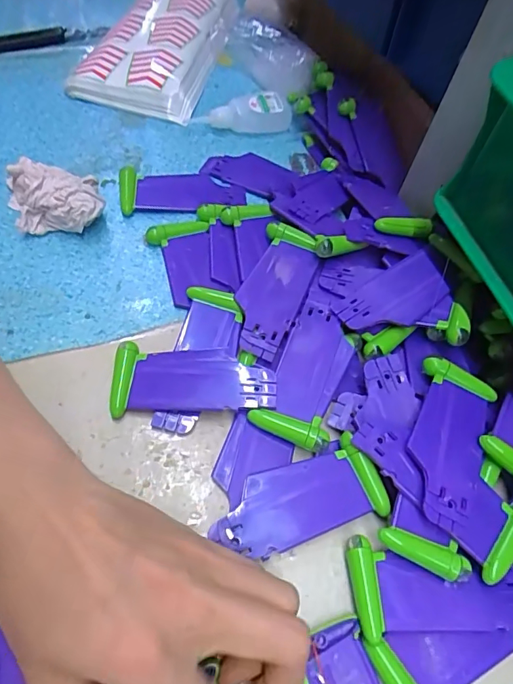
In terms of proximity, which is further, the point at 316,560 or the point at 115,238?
the point at 115,238

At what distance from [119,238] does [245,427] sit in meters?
0.16

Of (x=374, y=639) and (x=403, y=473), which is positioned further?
(x=403, y=473)

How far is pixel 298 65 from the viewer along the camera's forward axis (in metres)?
0.41

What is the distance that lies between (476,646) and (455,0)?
0.38 metres

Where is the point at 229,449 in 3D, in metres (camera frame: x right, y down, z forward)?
(-0.014, 0.057, 0.245)

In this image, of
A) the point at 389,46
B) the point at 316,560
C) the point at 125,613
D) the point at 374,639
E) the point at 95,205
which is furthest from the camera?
the point at 389,46

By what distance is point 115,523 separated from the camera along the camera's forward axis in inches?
7.57

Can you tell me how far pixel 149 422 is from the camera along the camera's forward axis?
254 mm

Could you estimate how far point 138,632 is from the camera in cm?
16.4

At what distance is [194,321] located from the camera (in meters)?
0.29

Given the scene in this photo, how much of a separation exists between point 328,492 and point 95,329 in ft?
0.54

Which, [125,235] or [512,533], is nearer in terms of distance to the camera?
[512,533]

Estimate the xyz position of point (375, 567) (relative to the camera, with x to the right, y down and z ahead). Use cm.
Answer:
(5.6, 10.6, 21.9)

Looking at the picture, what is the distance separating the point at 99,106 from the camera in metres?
0.39

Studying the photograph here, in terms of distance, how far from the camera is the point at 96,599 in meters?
0.17

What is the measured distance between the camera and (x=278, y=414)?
25.0 centimetres

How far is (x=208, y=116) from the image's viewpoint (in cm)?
37.3

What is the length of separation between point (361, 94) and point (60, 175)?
9.42 inches

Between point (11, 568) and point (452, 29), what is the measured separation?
0.43 metres

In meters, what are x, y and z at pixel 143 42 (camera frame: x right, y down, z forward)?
(-0.100, -0.264, 0.409)

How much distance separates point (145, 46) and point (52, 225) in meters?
0.21

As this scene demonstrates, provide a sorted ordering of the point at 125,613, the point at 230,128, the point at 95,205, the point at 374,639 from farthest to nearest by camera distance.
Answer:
the point at 230,128, the point at 95,205, the point at 374,639, the point at 125,613
